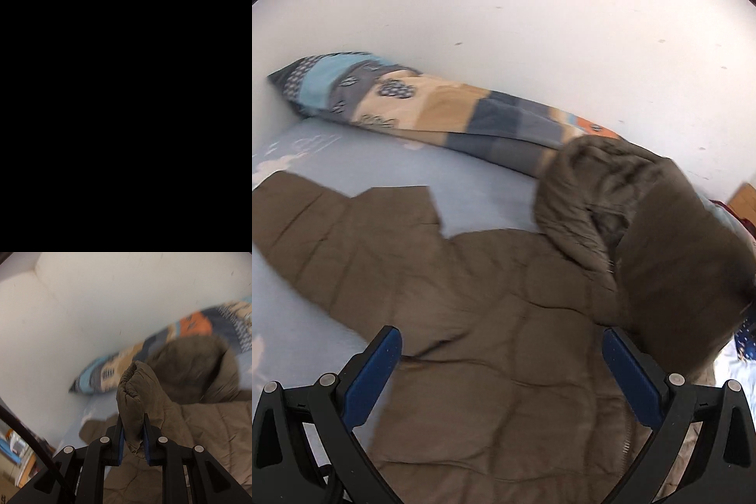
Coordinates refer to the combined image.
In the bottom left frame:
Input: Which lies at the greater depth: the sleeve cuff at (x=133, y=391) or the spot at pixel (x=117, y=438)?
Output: sleeve cuff at (x=133, y=391)
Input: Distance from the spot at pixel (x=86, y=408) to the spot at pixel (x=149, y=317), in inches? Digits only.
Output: 37.5
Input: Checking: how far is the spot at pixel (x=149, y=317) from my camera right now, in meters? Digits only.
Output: 0.855
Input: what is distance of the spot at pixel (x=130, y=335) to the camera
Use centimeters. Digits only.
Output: 102.5
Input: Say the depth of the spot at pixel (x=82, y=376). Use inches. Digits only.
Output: 42.2
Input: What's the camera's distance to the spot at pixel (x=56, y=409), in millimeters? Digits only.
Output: 843
